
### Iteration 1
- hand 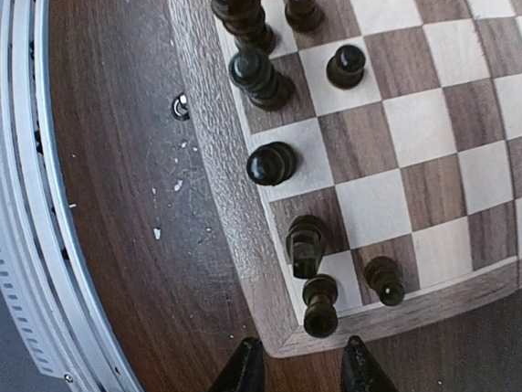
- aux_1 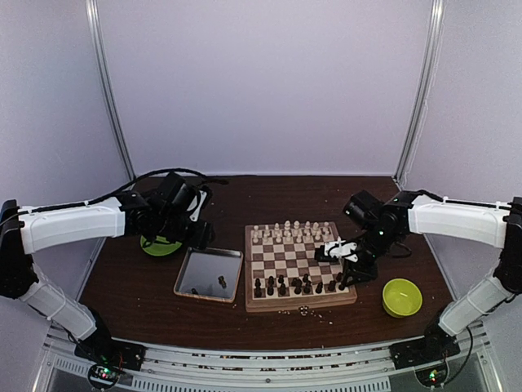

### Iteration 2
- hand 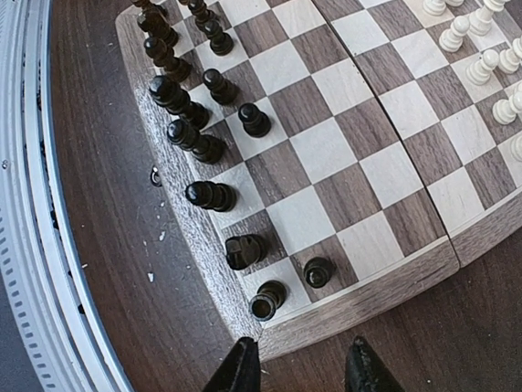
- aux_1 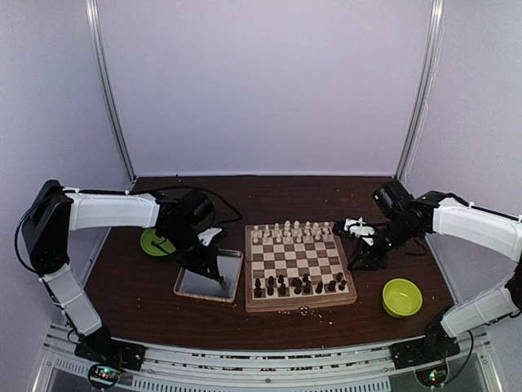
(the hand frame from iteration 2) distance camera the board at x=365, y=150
It's 0.175 m away.

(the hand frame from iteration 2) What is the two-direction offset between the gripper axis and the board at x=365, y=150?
Correction is 0.038 m right and 0.034 m up.

